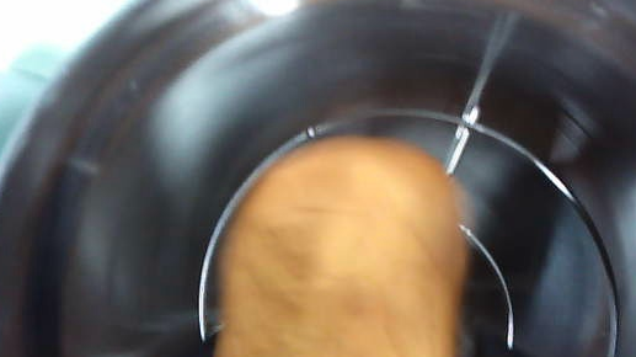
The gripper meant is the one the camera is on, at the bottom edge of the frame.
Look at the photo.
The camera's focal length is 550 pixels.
What vertical correction in the tool frame aligns the tool tip with the potato seen at (333, 328)?

I'd say 22 millimetres up.

What's the left-right separation from the fingertips to the potato seen at (333, 328)?

My estimate is 3 millimetres to the left.

